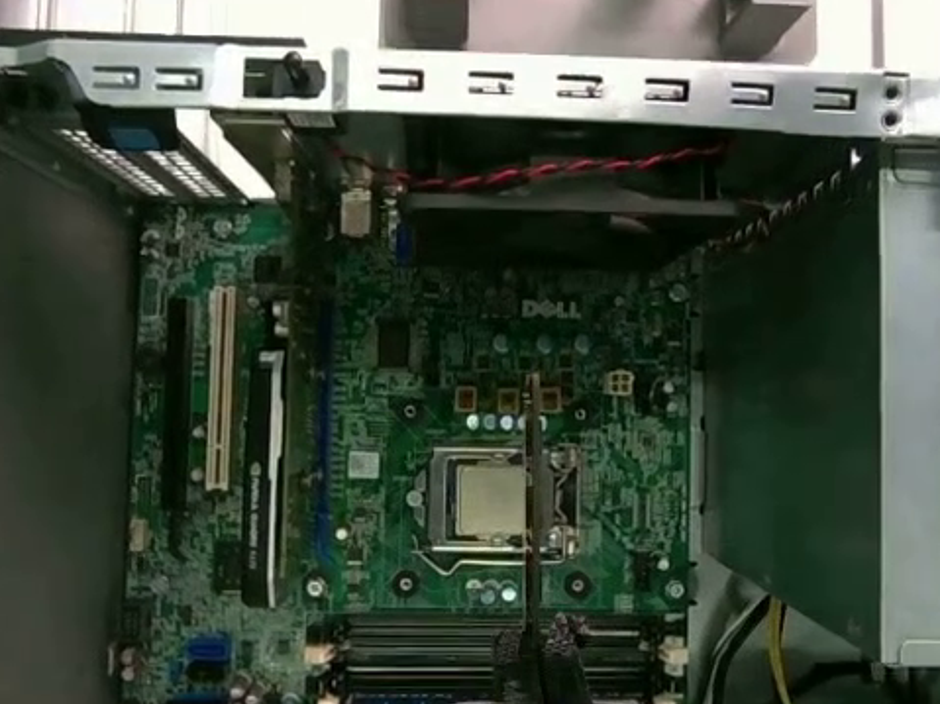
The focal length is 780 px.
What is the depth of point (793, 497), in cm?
26.2
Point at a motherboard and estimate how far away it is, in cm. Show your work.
Location: (326, 526)
Edge pixels: (132, 485), (690, 492)
Apparent span = √((690 − 132)² + (492 − 485)²) = 558 px
True span ≈ 24.3 cm
Distance from the camera = focal length × true span ÷ apparent span = 780 × 24.3 ÷ 558 = 34.0 cm
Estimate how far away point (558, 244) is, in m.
0.26
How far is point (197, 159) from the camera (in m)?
0.28
